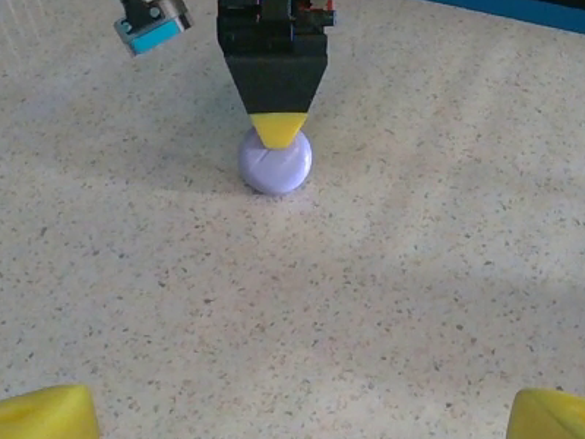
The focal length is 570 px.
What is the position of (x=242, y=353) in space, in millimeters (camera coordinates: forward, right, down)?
(313, -28, 73)

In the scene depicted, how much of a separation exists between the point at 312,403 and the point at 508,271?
0.14 m

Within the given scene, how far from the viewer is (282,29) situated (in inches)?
12.67

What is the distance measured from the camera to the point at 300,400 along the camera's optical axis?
29.4cm

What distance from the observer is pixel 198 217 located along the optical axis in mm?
379

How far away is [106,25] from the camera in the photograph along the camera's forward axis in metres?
0.55

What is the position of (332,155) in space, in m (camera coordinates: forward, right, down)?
(0.415, 0.029, -0.046)

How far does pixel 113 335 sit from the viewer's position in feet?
1.06

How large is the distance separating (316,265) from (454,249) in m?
0.09

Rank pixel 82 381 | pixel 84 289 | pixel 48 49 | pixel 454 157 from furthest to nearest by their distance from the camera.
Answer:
pixel 48 49 > pixel 454 157 > pixel 84 289 > pixel 82 381

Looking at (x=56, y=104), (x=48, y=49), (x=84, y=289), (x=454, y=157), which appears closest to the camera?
(x=84, y=289)

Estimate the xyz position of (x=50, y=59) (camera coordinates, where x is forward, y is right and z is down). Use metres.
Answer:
(0.513, -0.220, -0.146)

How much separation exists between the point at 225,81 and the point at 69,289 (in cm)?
22.3

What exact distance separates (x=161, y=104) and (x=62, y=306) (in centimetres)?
19.4

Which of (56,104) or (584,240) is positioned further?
(56,104)

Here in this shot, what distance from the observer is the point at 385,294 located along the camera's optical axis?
1.095 ft

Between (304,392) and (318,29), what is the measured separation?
20.2 cm

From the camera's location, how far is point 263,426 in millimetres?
286

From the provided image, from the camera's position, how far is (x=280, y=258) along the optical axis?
35.5 cm

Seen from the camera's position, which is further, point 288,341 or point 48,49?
point 48,49

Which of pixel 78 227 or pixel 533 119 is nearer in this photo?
pixel 78 227

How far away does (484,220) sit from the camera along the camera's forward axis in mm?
369

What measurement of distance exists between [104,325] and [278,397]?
0.361 ft
